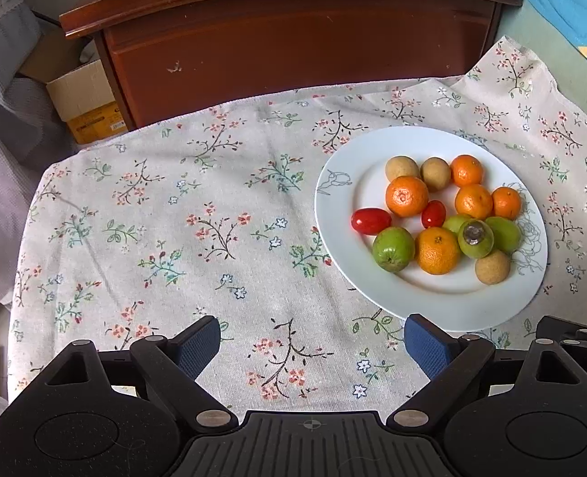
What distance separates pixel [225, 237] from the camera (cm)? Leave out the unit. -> 26.2
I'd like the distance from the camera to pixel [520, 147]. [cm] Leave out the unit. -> 31.2
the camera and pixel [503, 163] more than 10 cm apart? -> yes
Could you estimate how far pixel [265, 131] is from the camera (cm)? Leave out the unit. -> 32.0
